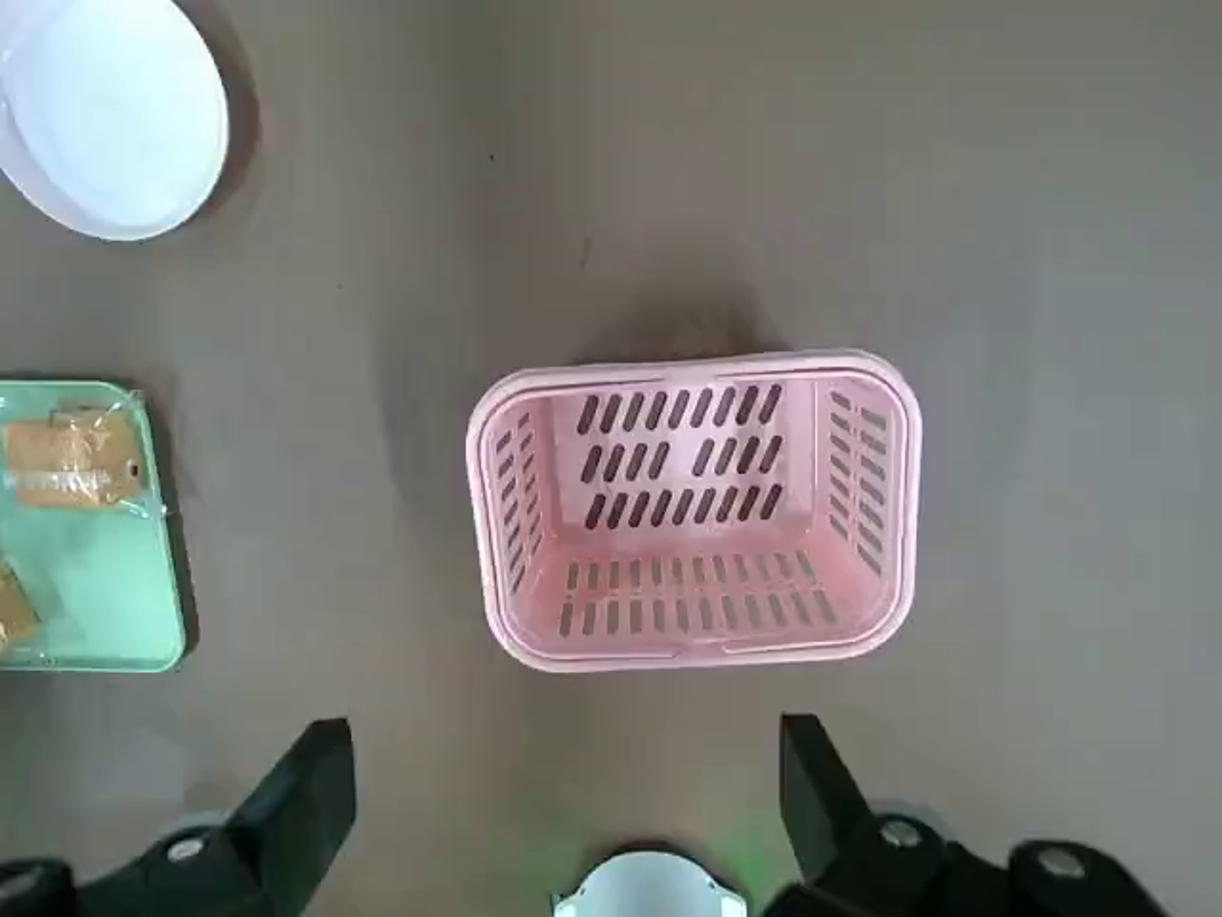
1. Which way, left or right, should the white plate seen at x=111, y=94 be dragged across the image to reach the small pink basket seen at x=711, y=511?
right
2. State which way the green tray seen at x=96, y=568 must move sideways for it to be horizontally centred in the photo.
right
3. Is the white plate seen at x=111, y=94 down or up from the small pink basket seen at x=711, y=511, going by the image?
up
4. In terms of width, is the small pink basket seen at x=711, y=511 larger than 0.19 metres? Reply YES or NO.
YES
5. In the image, should the green tray seen at x=96, y=568 move up or down to reach the white plate seen at x=111, y=94?
up
